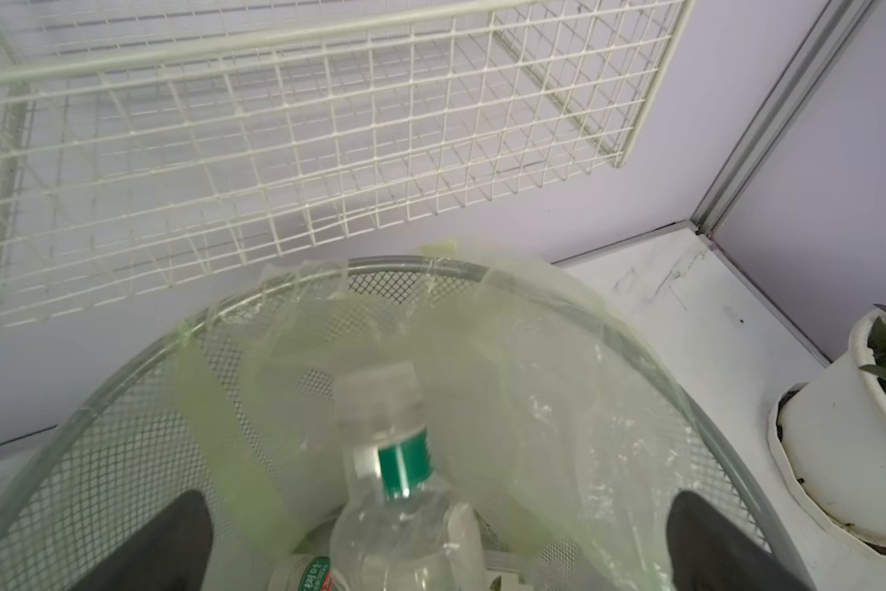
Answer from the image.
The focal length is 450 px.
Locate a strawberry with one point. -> I can't see the strawberry here.
how far do the fingers have to go forward to get to the white-capped bottle seen at (306, 589) -> 12.8 centimeters from the fingertips.
